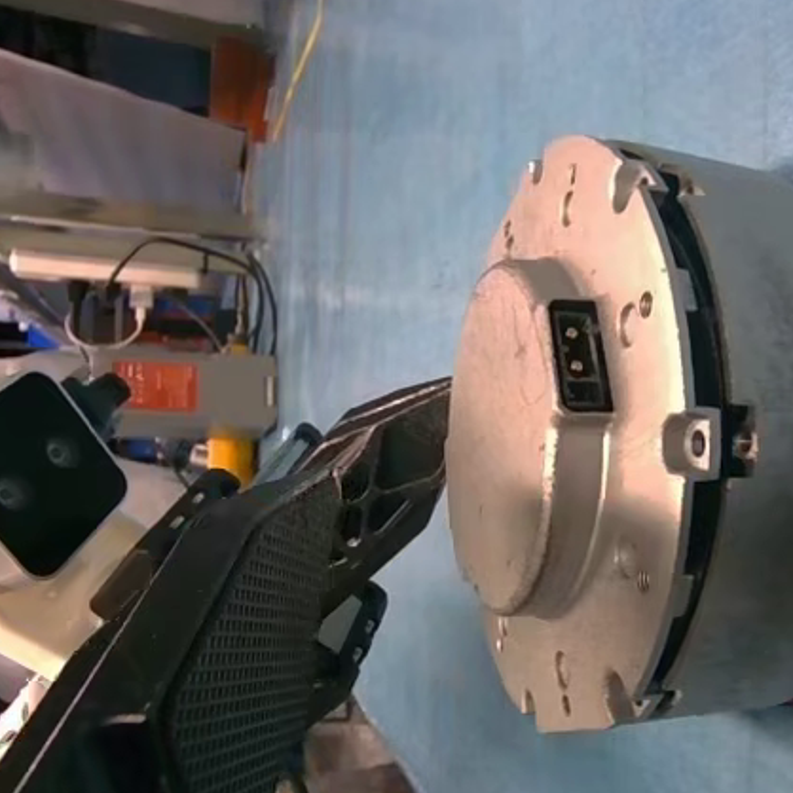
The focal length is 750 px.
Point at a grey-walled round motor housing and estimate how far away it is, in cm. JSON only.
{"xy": [672, 437], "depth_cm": 8.4}
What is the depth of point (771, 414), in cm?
8.5
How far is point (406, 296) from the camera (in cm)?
33.9
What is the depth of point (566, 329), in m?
0.097
